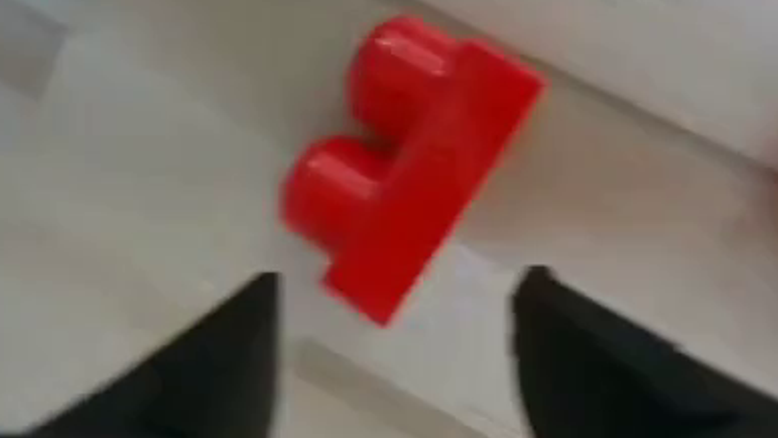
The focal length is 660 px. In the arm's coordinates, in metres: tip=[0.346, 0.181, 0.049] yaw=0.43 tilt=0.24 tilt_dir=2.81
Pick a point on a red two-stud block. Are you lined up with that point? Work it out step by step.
Red two-stud block: pixel (408, 166)
Spot straight below the gripper: (401, 259)
Error right in the image: about 0.001 m
Error up in the image: about 0.018 m
Image right, in the arm's axes = (cos(yaw), sin(yaw)) = (cos(0.43), sin(0.43)) = (0.909, 0.417)
Image up, in the arm's axes = (-sin(yaw), cos(yaw)) = (-0.417, 0.909)
Move = error right * image right + error up * image up = 0.001 * (0.909, 0.417) + 0.018 * (-0.417, 0.909) = (-0.007, 0.017) m
Goal = tip + move = (0.346, 0.181) + (-0.007, 0.017) = (0.339, 0.198) m
Length of the move = sqrt((-0.007)^2 + 0.017^2) = 0.018 m
Lined up (within 0.02 m)? 0.018 < 0.02, so yes
